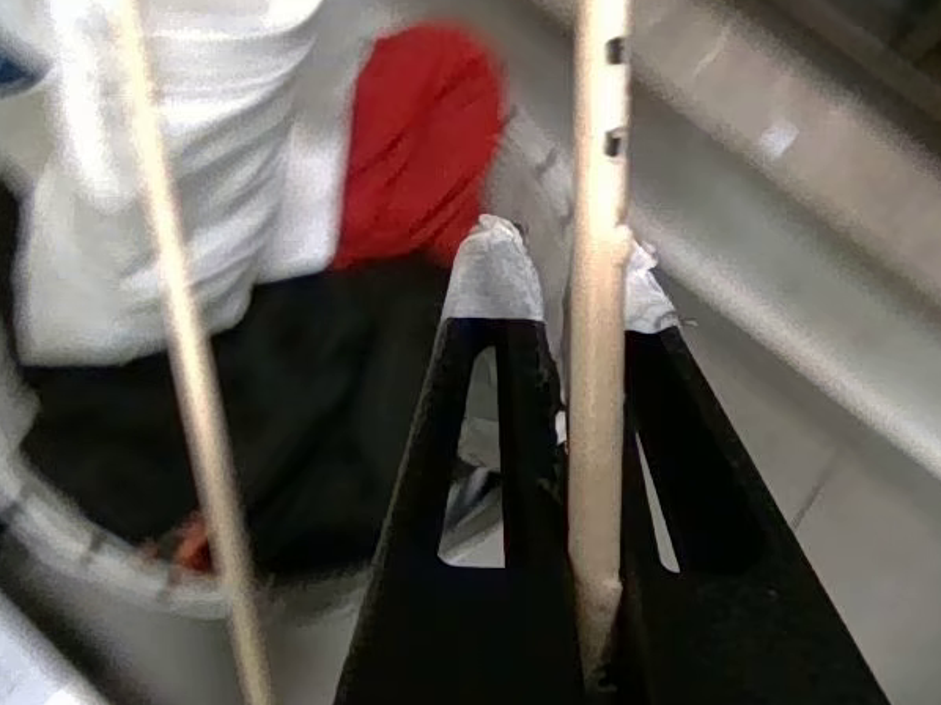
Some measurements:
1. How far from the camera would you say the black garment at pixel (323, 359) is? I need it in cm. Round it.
58 cm, roughly.
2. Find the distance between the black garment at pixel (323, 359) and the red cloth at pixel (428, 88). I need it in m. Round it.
It comes to 0.17 m.
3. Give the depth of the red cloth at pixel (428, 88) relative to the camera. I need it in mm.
Depth: 583 mm.
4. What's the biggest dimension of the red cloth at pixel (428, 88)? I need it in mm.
137 mm.
